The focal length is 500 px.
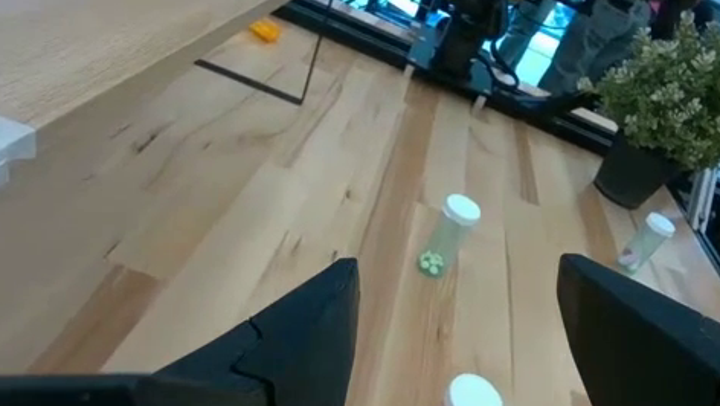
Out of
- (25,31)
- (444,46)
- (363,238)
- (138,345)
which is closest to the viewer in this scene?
(25,31)

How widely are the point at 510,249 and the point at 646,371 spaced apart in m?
0.379

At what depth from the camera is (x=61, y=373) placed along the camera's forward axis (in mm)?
243

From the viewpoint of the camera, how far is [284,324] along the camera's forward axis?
7.5 cm

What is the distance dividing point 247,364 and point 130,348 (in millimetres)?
229

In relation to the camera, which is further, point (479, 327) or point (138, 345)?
point (479, 327)

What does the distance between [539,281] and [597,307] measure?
351 millimetres

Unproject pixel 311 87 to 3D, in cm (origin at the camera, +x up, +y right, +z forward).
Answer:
(12.8, -5.2, 55.2)

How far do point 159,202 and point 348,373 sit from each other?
0.283m

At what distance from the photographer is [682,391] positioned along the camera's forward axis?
0.200 ft

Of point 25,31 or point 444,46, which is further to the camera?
point 444,46

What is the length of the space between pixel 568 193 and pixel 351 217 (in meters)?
0.302

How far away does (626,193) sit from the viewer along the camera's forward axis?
0.571 m

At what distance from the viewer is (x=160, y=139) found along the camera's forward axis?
1.304 feet

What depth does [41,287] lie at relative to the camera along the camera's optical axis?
0.893 feet

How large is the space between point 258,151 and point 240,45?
20.7cm

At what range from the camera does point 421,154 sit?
0.519 m

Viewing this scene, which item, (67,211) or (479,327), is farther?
(479,327)

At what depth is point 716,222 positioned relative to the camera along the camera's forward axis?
0.703 m

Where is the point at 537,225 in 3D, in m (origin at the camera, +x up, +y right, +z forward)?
(-0.022, 0.180, 0.484)

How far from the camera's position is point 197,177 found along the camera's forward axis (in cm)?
37.7

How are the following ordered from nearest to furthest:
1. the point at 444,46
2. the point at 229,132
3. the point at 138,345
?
1. the point at 138,345
2. the point at 229,132
3. the point at 444,46

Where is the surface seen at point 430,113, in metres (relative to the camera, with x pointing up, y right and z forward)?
(0.111, 0.089, 0.607)
